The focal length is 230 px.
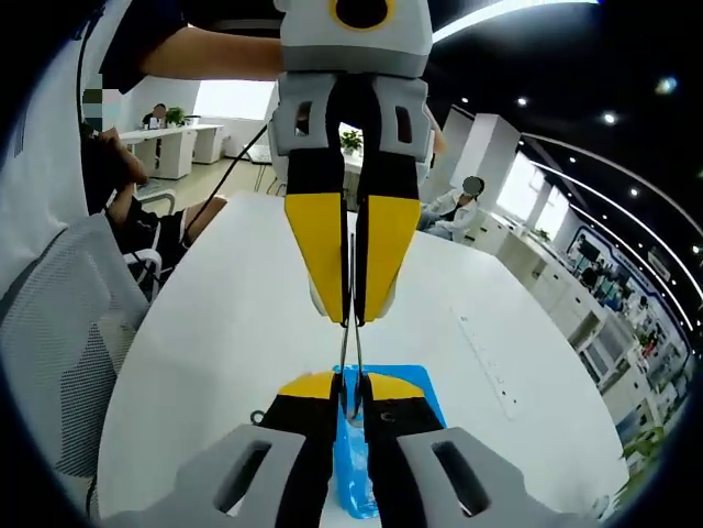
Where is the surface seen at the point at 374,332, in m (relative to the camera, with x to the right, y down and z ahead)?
(0.032, 0.103, 0.364)

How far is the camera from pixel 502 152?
3.335 metres

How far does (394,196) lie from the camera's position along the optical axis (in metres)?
0.081

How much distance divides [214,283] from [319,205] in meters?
0.336

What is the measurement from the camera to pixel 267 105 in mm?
3304

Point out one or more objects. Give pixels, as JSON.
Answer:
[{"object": "tweezers", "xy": [352, 336]}]

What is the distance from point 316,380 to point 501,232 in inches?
132.40

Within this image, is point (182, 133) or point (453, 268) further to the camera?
point (182, 133)

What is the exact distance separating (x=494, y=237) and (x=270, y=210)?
3175 millimetres

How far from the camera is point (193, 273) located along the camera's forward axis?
0.328 metres

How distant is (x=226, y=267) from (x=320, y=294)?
365 mm

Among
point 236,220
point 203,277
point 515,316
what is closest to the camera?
point 203,277

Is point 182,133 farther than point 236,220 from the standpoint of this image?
Yes

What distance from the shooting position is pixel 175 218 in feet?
2.103

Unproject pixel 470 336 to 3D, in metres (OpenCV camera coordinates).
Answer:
(0.245, 0.141, 0.430)

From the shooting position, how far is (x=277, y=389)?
0.233 meters

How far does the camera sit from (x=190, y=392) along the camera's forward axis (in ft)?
0.597

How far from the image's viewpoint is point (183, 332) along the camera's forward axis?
237 mm
